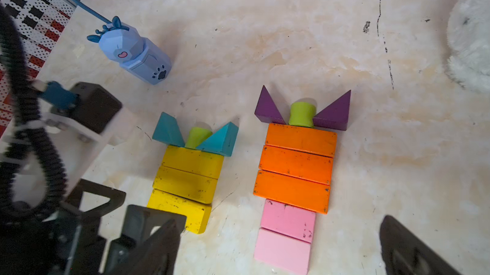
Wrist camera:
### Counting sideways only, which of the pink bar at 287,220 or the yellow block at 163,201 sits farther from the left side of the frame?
the pink bar

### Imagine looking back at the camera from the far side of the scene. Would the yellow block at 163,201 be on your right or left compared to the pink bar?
right

